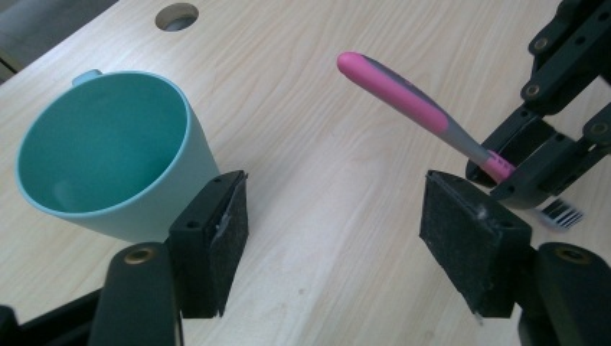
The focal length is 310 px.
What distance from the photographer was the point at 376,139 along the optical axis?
0.864ft

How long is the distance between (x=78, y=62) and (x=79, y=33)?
0.156ft

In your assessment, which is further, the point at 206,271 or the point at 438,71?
the point at 438,71

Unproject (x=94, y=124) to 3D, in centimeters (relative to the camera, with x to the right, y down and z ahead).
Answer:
(-12.7, -2.9, 18.6)

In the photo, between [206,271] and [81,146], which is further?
[81,146]

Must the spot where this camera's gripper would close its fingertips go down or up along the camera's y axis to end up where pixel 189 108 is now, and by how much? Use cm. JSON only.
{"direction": "up", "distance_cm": 4.0}

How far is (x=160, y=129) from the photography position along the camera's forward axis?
0.211 meters

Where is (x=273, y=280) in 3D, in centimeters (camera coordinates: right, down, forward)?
(-2.3, 7.4, 21.6)

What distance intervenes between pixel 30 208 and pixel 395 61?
342mm

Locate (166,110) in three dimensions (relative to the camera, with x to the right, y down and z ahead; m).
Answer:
(-0.086, -0.039, 0.193)

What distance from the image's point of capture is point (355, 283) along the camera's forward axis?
212mm

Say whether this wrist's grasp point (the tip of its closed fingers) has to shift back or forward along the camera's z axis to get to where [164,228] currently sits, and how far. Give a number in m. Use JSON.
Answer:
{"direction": "forward", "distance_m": 0.057}

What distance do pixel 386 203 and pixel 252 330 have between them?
12.9 centimetres

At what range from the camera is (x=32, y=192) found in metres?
0.147

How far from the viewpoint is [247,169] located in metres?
0.256

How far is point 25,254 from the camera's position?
0.233 m

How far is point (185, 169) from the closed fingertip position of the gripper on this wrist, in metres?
0.079

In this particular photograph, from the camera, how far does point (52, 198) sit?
0.521ft

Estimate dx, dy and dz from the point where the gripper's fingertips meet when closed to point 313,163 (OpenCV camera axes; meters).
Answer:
(-0.003, -0.015, 0.142)

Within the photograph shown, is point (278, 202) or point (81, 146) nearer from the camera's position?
point (81, 146)

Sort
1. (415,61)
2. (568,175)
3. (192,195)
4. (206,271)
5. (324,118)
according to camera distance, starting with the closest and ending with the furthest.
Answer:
(206,271) → (568,175) → (192,195) → (324,118) → (415,61)

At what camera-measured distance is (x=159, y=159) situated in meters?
0.237

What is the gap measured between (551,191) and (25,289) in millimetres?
327

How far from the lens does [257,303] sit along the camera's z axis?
0.209m

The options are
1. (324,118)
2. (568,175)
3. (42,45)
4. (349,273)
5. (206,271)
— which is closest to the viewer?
(206,271)

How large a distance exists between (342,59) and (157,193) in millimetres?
101

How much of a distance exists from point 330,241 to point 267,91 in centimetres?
15.2
